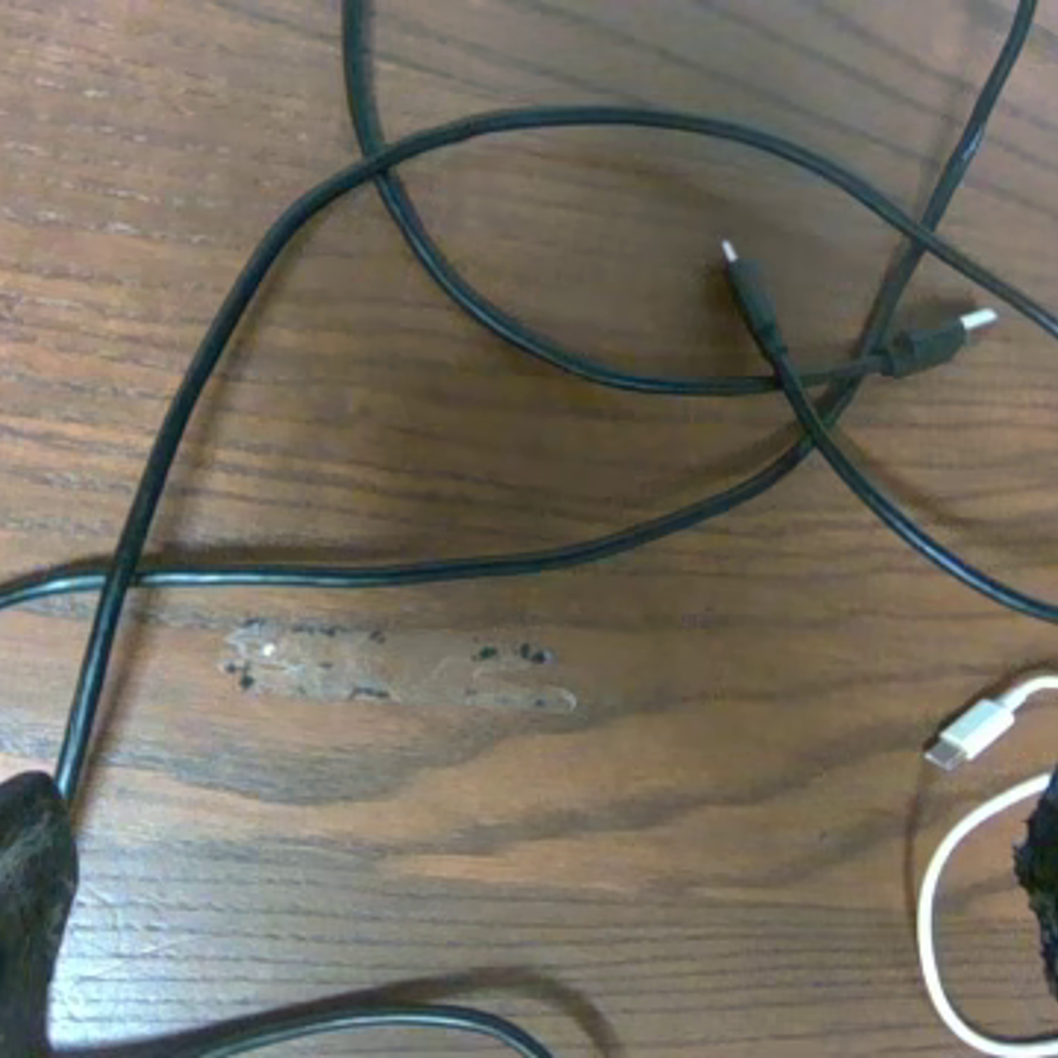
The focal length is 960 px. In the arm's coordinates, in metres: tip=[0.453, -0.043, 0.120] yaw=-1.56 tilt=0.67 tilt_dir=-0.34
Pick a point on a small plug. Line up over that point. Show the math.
Small plug: pixel (915, 351)
Going straight down, the gripper lands at: (384, 783)
Error right in the picture ≈ 0.136 m
Error up in the picture ≈ 0.113 m
Picture right, in the arm's axes = (cos(yaw), sin(yaw)) = (cos(-1.56), sin(-1.56)) = (0.011, -1.000)
Picture up, in the arm's axes = (-sin(yaw), cos(yaw)) = (1.000, 0.011)
Move = error right × picture right + error up × picture up = 0.136 × (0.011, -1.000) + 0.113 × (1.000, 0.011) = (0.114, -0.135) m
Target = tip + move = (0.453, -0.043) + (0.114, -0.135) = (0.567, -0.178) m
Distance to move = √(0.114² + (-0.135)²) = 0.177 m
Lined up before the move (within 0.02 m)? 0.177 ≥ 0.02, so no
